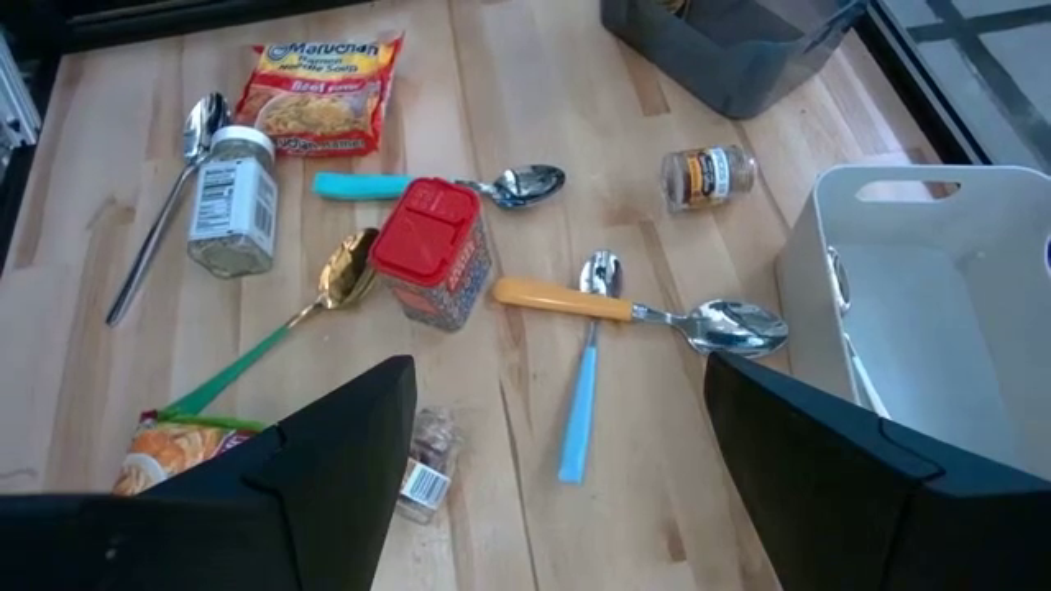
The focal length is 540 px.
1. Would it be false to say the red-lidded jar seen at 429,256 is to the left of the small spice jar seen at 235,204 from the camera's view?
yes
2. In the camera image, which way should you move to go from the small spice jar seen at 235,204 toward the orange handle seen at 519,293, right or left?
right
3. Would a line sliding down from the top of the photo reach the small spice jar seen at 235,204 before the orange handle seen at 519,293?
yes
